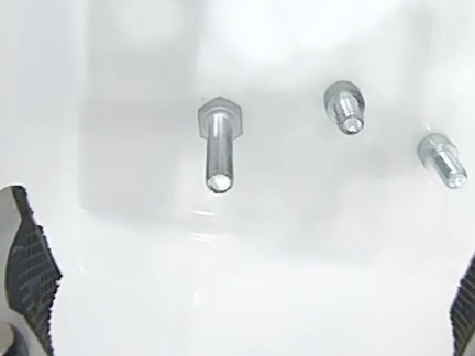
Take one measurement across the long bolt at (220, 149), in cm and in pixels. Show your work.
Physical size ≈ 3.1 cm
Edge pixels: (220, 98), (220, 193)
Size in the image = 193 - 98 = 95 px
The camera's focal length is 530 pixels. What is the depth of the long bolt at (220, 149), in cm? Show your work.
Depth = focal length * physical size / size in the image = 530 * 3.1 / 95 = 17.3 cm
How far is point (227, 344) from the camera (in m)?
0.23
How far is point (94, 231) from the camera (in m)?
0.19
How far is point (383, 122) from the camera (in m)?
0.18
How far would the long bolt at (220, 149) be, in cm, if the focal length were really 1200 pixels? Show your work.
Depth = focal length * physical size / size in the image = 1200 * 3.1 / 95 = 39.2 cm
